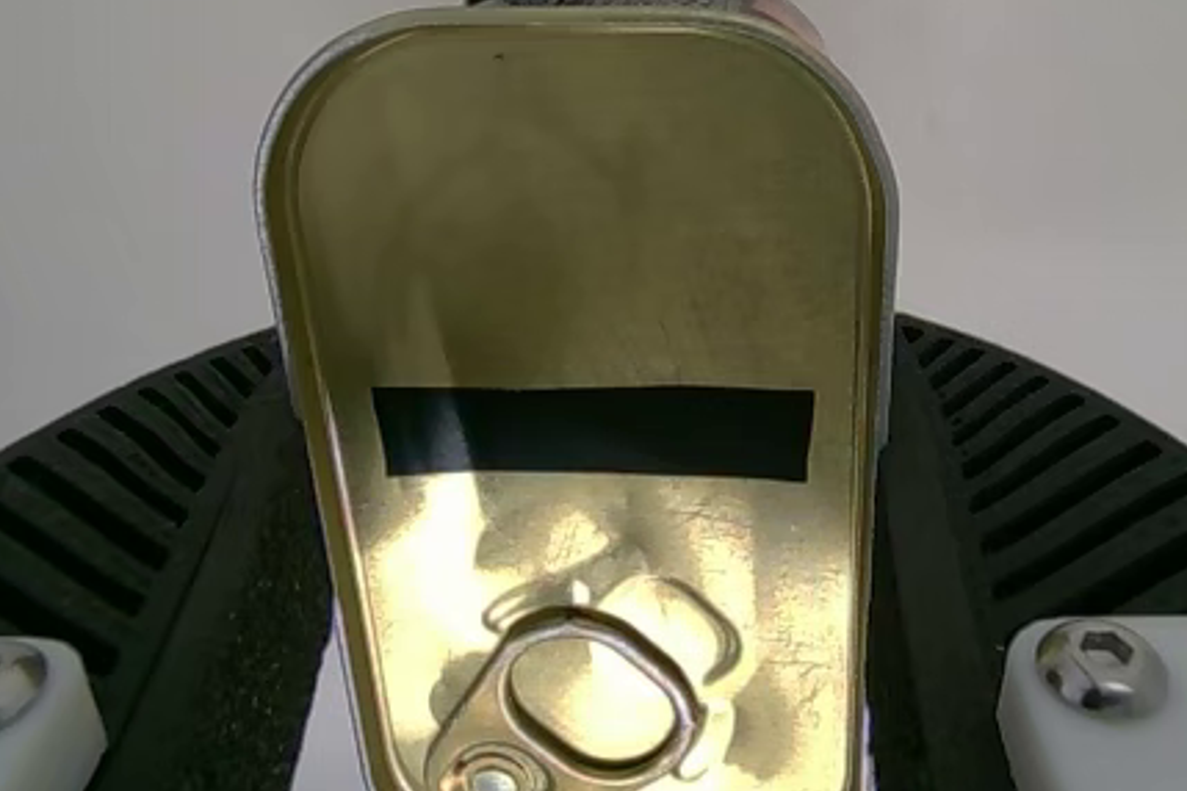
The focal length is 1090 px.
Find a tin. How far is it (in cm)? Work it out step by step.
Location: (585, 208)
Endpoints: (305, 439), (884, 439)
Size in the image = 884 - 305 = 579 px
True size ≈ 5.4 cm
Distance = focal length × true size / size in the image = 1090 × 5.4 / 579 = 10.2 cm
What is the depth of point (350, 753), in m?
0.272
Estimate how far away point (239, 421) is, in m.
0.099
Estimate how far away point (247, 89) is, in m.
0.232
